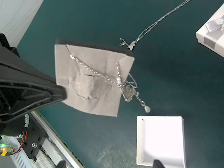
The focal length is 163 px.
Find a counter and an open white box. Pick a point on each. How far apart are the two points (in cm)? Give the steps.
Counter: pixel (220, 92), depth ≈ 26.1 cm
Open white box: pixel (161, 139), depth ≈ 27.4 cm
Difference across the image ≈ 11.7 cm
Depth difference = 27.4 - 26.1 = 1.3 cm
Total distance = √(difference across the image² + depth difference²) = √(11.7² + 1.3²) = 11.8 cm
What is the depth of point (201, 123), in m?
0.260
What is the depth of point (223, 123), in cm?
24.7
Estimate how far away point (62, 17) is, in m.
0.545
